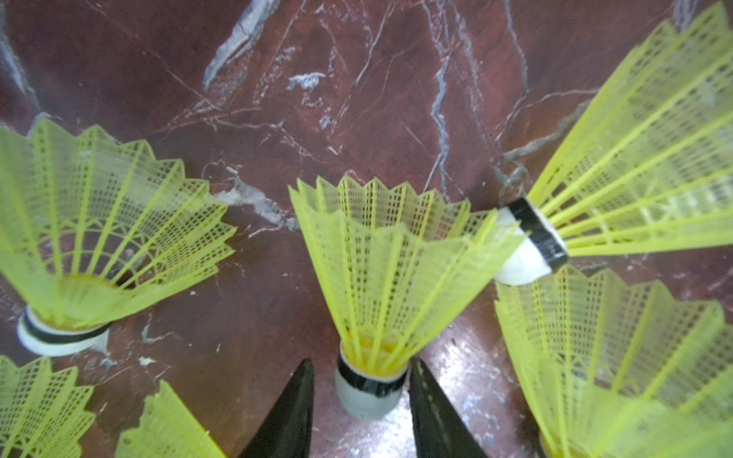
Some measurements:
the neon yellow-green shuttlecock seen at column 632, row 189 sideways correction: Right: 7.3 centimeters.
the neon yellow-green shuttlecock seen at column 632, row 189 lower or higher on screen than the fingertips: Higher.
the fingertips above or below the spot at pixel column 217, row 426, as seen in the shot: Above.
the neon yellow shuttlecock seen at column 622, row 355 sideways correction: Right: 9.8 centimeters.
